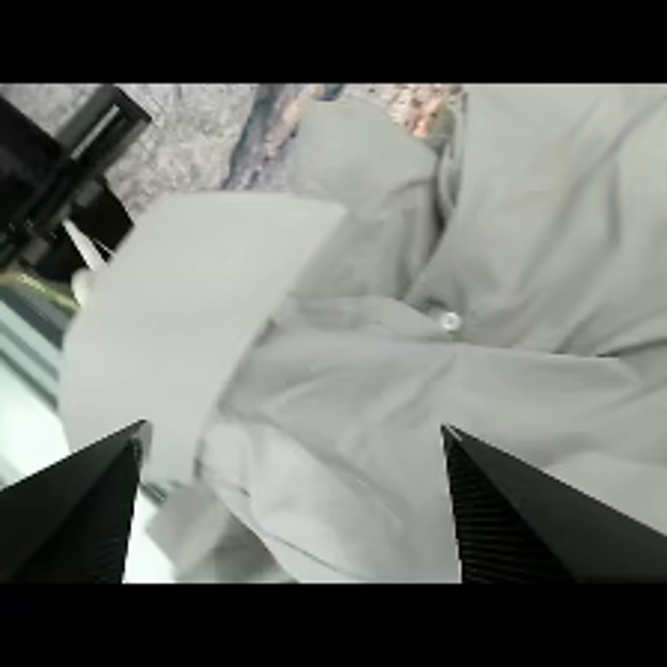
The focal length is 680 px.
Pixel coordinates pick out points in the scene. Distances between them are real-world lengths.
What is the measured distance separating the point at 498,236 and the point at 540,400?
113 mm

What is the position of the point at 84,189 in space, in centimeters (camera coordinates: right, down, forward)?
(-10.3, -9.1, 34.4)

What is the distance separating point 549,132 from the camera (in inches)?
18.19

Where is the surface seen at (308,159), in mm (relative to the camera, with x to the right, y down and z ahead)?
(14, -157, 510)

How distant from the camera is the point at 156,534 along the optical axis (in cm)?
52.0

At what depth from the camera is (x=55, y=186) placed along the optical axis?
34.3 cm

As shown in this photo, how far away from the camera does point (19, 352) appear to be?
2.032ft

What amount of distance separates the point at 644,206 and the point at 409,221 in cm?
14.9

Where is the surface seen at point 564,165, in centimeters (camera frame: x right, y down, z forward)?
(18.3, -13.6, 45.7)

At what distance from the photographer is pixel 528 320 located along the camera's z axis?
0.456 meters

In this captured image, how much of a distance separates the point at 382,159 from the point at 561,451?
0.777 feet

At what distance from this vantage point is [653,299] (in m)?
0.430

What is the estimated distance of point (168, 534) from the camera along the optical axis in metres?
0.513

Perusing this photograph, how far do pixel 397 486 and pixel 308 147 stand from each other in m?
0.258

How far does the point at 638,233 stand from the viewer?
0.436m

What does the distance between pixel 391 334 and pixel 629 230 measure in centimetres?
16.4

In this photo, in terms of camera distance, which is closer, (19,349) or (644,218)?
(644,218)

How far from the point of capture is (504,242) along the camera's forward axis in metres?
0.460

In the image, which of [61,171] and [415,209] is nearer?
[61,171]

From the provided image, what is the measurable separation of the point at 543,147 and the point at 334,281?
0.166m
